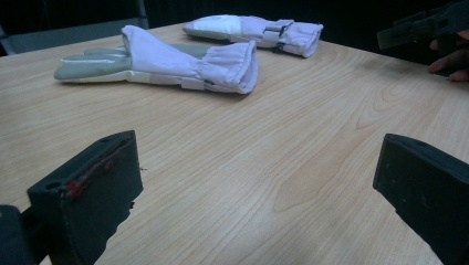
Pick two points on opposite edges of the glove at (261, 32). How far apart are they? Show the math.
Physical size ≈ 22.7 cm
Edge pixels: (190, 22), (317, 41)
Size in pixels = √((317 - 190)² + (41 - 22)²) = 128 px
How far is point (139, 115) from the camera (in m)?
0.241
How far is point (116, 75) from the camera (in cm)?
28.7
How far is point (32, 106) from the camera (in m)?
0.253
